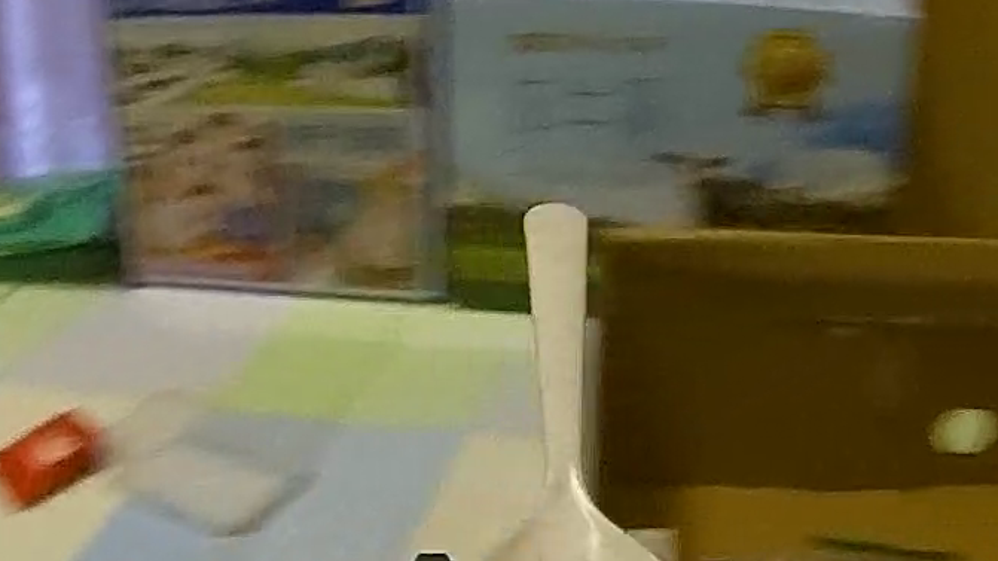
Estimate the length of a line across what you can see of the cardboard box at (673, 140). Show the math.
True size ≈ 26.6 cm
Edges: (451, 147), (906, 133)
Size in pixels = √((906 - 451)² + (147 - 133)²) = 455 px
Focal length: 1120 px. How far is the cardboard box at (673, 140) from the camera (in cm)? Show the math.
Distance = focal length · true size / size in pixels = 1120 · 26.6 / 455 = 65.5 cm
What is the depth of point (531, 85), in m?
0.636
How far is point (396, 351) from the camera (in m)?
0.652
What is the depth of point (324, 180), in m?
0.679
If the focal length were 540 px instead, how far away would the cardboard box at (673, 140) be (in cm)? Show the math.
Distance = focal length · true size / size in pixels = 540 · 26.6 / 455 = 31.6 cm
